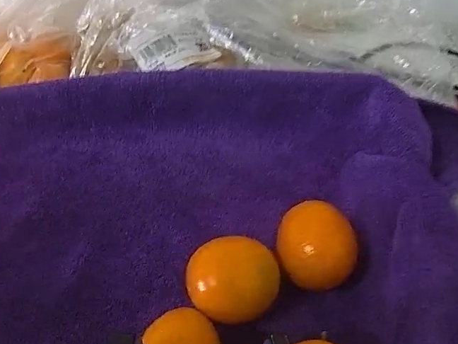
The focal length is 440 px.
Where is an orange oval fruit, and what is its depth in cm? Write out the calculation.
Pixel: (230, 273)
Edges: (185, 279), (279, 279)
Size in pixels = 279 - 185 = 94 px
True size ≈ 3.3 cm
Distance = focal length × true size / size in pixels = 440 × 3.3 / 94 = 15.4 cm
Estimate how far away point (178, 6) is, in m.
0.259
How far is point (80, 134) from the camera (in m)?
0.251
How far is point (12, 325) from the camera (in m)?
0.179
